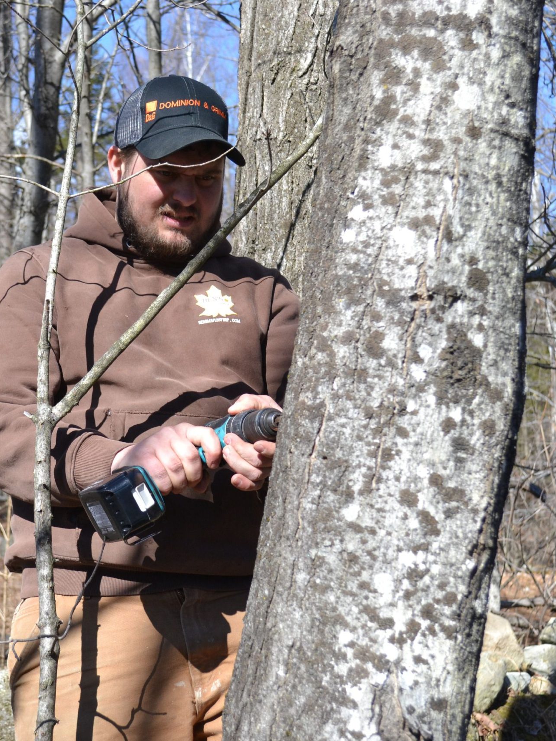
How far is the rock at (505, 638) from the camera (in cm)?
439.8
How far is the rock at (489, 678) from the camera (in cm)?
401.2
